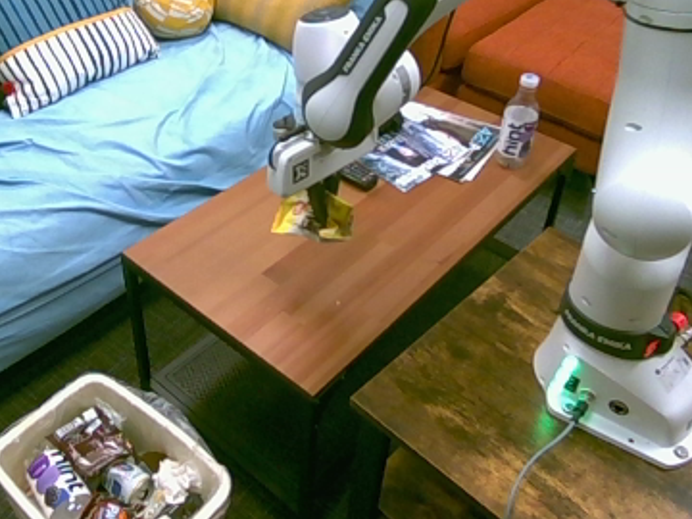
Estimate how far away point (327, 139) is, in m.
0.94
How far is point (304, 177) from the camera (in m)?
1.09
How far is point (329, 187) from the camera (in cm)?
115.9
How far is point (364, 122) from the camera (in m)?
0.90
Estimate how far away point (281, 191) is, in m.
1.07
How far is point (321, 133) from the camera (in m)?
0.93
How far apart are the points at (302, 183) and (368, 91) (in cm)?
24.8
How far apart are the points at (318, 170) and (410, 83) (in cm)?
20.4
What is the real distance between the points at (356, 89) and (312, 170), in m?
0.23
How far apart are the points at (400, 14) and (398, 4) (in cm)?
1.0
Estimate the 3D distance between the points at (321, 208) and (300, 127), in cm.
15.4
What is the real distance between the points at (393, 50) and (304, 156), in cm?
26.8
